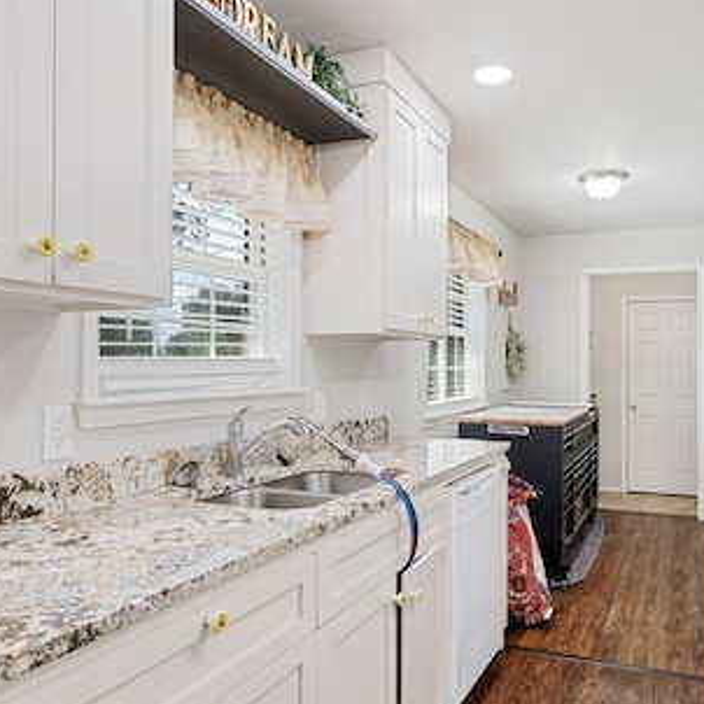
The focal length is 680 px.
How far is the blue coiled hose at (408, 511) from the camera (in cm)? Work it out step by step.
Edges: (386, 469), (407, 569)
Actual span ≈ 28.1 cm
Span in the image = √((407 - 386)² + (569 - 469)²) = 102 px
Depth = focal length × actual span / span in the image = 680 × 28.1 / 102 = 187.3 cm
